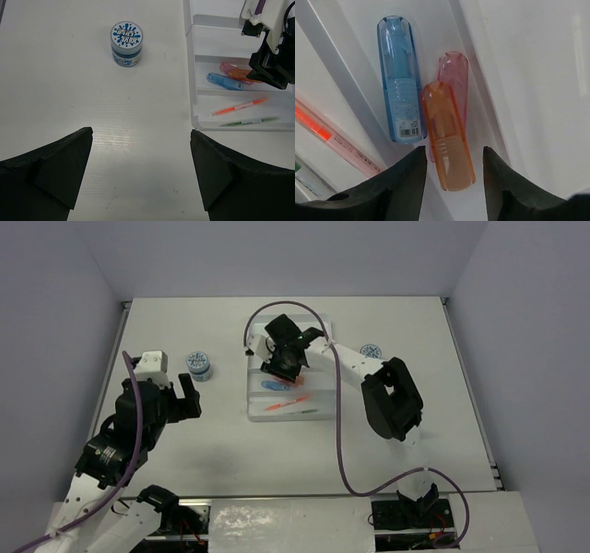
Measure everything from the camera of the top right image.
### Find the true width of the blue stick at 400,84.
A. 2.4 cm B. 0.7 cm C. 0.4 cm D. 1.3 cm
A. 2.4 cm

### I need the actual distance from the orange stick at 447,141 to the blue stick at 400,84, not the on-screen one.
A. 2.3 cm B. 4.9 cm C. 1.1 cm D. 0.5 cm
B. 4.9 cm

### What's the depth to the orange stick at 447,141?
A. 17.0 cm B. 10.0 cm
A. 17.0 cm

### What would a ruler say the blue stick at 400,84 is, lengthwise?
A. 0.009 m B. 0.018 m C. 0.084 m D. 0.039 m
C. 0.084 m

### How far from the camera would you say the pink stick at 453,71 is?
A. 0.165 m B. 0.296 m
A. 0.165 m

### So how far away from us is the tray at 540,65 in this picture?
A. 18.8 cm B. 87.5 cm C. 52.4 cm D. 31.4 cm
A. 18.8 cm

